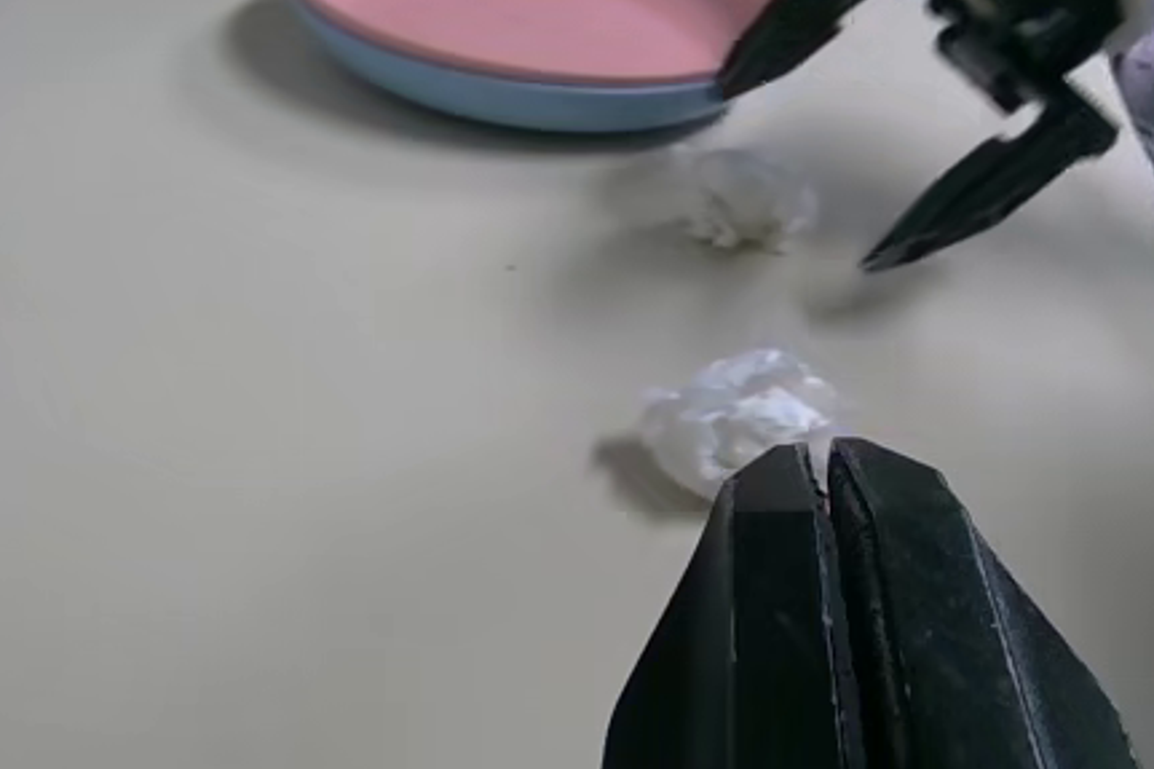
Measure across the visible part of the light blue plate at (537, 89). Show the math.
Real size ≈ 12.4 cm
Opposite edges: (323, 44), (687, 122)
Size in the image = √((687 - 323)² + (122 - 44)²) = 372 px
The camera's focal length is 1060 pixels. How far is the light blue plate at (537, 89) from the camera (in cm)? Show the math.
Depth = focal length × real size / size in the image = 1060 × 12.4 / 372 = 35.3 cm
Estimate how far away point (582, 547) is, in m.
0.223
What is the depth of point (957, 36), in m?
0.304
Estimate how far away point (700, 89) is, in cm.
36.5
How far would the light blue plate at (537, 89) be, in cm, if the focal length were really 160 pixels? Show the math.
Depth = focal length × real size / size in the image = 160 × 12.4 / 372 = 5.3 cm
